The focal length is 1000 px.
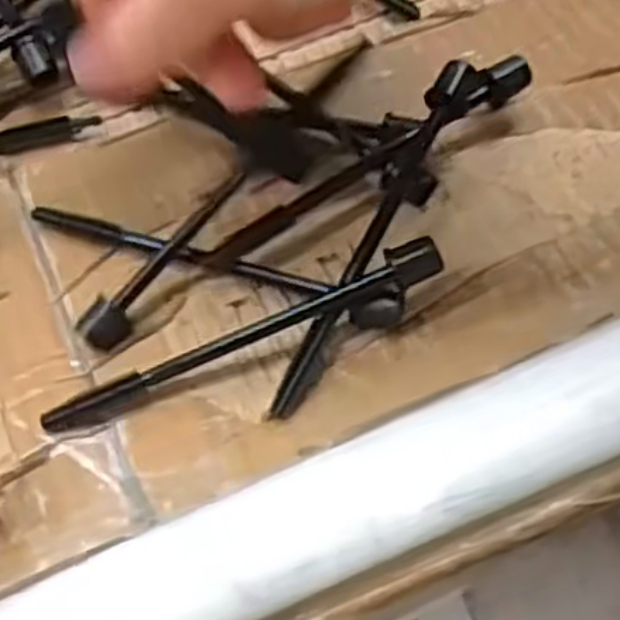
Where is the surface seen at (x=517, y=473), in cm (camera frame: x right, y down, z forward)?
(4.4, 3.5, 21.3)

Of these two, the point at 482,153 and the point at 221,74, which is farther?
the point at 482,153

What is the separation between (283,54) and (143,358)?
0.106m

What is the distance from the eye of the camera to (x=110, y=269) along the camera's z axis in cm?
25.8

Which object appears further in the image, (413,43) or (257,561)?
(413,43)

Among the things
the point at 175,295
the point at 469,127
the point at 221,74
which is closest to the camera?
the point at 221,74

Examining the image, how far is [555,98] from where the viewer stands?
0.283 m

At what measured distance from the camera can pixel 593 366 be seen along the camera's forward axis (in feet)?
0.738

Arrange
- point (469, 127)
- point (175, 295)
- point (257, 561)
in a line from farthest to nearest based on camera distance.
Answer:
1. point (469, 127)
2. point (175, 295)
3. point (257, 561)

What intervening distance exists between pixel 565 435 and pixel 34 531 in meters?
0.118

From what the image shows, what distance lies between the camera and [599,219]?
26.1 centimetres

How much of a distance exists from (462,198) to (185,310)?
3.08 inches

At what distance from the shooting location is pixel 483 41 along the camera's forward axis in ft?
0.958

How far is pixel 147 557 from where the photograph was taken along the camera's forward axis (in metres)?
0.204

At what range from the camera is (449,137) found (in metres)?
0.279

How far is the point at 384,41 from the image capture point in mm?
292

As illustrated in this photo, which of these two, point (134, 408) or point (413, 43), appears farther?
point (413, 43)

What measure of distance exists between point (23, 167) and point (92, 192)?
24mm

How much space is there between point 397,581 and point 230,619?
0.123 ft

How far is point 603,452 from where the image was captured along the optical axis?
8.57 inches

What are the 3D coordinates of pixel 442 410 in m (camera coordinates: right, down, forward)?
(0.029, 0.022, 0.220)

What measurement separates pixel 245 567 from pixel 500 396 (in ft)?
0.219

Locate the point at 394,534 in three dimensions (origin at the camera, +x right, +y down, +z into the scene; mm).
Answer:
(18, 47, 208)
